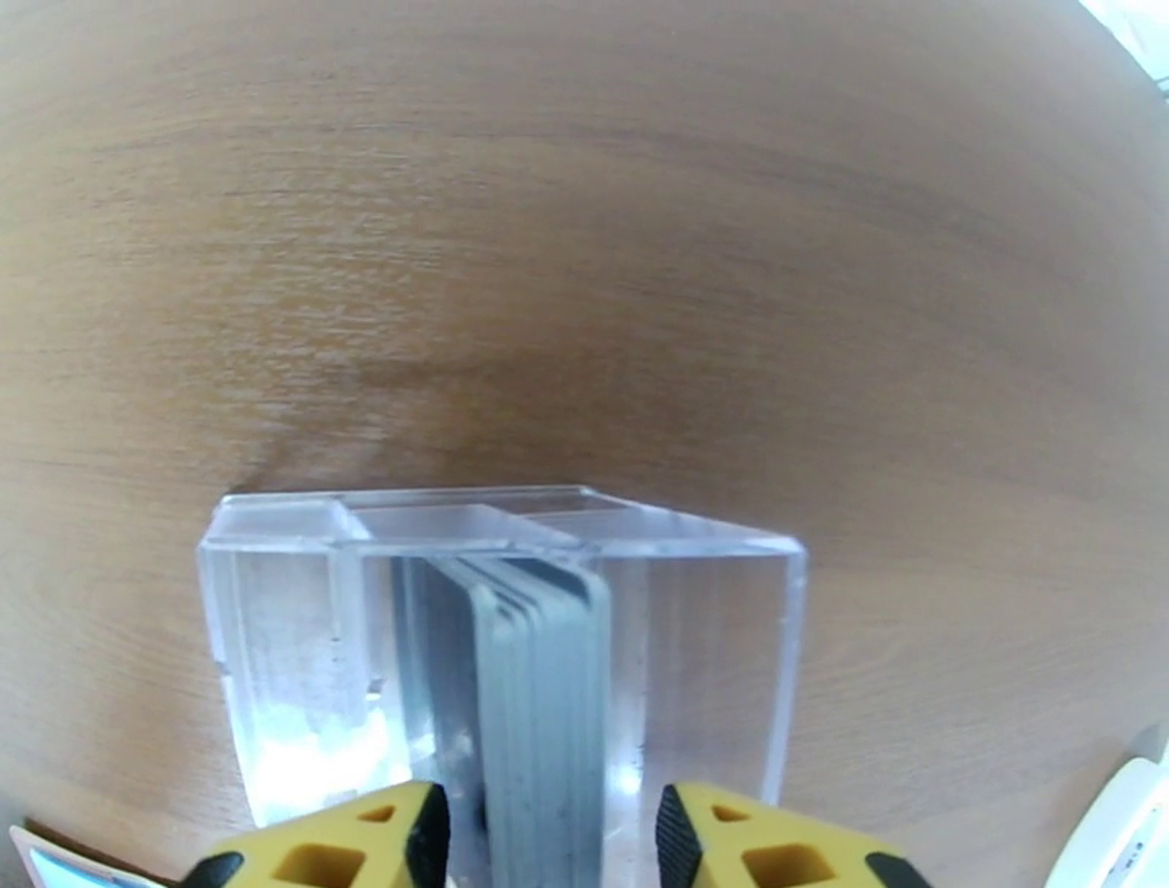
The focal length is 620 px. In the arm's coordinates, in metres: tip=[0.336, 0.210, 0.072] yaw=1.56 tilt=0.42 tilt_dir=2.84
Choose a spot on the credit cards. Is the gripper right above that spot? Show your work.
Credit cards: pixel (541, 685)
Where the gripper would land: (587, 791)
Offset right in the picture ≈ -0.007 m
Offset up in the picture ≈ 0.024 m
Picture right, in the arm's axes = (cos(yaw), sin(yaw)) = (cos(1.56), sin(1.56)) = (0.011, 1.000)
Picture up, in the arm's axes = (-sin(yaw), cos(yaw)) = (-1.000, 0.011)
Move = offset right × picture right + offset up × picture up = -0.007 × (0.011, 1.000) + 0.024 × (-1.000, 0.011) = (-0.024, -0.007) m
Goal = tip + move = (0.336, 0.210) + (-0.024, -0.007) = (0.312, 0.203) m
Length of the move = √((-0.024)² + (-0.007)²) = 0.025 m
Lined up (within 0.02 m)? 0.025 ≥ 0.02, so no
